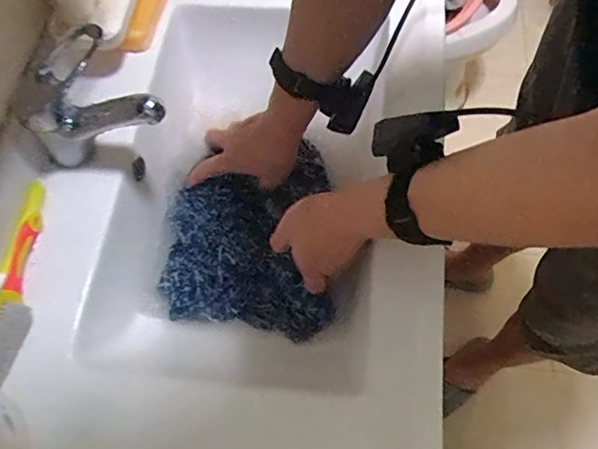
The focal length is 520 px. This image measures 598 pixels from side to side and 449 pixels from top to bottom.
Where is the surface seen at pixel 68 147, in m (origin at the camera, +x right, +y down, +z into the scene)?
(-0.250, -0.083, 0.561)

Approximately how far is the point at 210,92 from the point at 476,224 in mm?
526

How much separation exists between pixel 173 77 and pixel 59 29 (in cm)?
14.3

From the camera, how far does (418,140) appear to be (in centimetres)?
41.6

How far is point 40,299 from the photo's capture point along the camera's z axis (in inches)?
20.27

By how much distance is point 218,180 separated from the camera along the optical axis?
2.233 feet

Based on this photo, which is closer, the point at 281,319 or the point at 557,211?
the point at 557,211

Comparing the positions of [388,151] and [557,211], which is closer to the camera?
[557,211]

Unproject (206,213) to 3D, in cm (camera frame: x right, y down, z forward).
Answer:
(-11.9, -1.4, 66.6)

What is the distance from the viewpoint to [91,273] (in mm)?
544

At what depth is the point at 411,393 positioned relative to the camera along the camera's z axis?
456 mm

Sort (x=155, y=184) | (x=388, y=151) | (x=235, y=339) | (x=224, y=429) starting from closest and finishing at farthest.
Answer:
(x=388, y=151) → (x=224, y=429) → (x=235, y=339) → (x=155, y=184)

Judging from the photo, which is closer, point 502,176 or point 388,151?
point 502,176

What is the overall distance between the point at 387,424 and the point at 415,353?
0.067 meters

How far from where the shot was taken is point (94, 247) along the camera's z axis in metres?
0.550

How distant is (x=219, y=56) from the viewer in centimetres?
77.5

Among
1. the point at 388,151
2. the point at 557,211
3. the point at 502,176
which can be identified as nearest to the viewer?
the point at 557,211

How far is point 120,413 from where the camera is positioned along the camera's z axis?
0.494m

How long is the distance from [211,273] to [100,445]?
22.6 centimetres

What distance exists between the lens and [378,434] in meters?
0.447

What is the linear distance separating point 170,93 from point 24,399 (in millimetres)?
408

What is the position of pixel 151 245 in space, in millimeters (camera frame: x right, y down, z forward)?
(-193, 27, 675)

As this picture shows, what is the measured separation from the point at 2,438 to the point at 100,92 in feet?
1.259
